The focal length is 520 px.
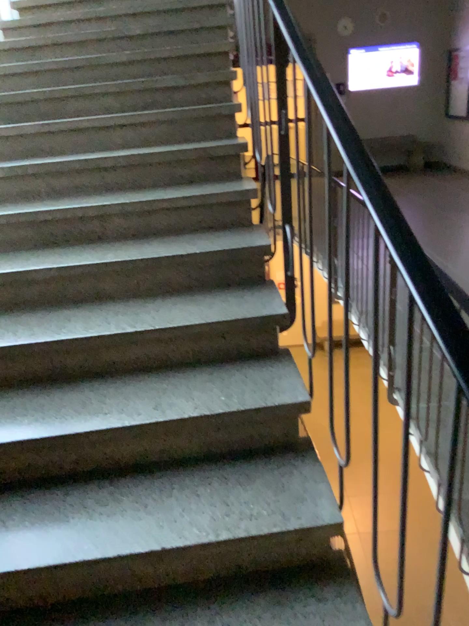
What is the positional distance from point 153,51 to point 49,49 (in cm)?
70

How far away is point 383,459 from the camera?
42.6 inches

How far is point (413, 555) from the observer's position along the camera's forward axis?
99 cm

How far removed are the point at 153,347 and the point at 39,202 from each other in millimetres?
1033

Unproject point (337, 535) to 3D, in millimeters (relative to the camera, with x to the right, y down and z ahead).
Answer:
(267, 590, 1332)

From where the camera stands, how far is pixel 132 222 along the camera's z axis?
2184 millimetres

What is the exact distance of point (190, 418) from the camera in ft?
4.89

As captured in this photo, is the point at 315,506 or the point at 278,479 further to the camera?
the point at 278,479

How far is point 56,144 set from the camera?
2.58 meters

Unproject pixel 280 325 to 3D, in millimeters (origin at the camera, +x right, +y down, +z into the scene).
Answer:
(160, 64, 1745)

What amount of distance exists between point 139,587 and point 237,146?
1.90m

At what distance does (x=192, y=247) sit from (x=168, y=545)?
109cm

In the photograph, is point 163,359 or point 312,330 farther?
point 163,359

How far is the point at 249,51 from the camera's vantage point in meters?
2.19

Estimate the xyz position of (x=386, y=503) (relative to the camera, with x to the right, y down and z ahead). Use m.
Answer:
(0.32, 0.42, 1.09)

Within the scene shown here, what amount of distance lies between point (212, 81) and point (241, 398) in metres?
2.02

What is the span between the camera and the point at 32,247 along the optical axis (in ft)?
7.05

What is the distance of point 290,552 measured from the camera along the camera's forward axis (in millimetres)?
1337

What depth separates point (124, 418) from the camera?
4.92 feet

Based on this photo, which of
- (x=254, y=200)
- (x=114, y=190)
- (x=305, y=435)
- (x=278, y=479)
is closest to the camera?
(x=278, y=479)

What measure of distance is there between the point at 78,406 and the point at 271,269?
2.80 feet

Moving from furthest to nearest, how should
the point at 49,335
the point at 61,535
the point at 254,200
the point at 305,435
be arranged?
the point at 254,200 > the point at 49,335 > the point at 305,435 > the point at 61,535

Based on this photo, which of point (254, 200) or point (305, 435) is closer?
point (305, 435)
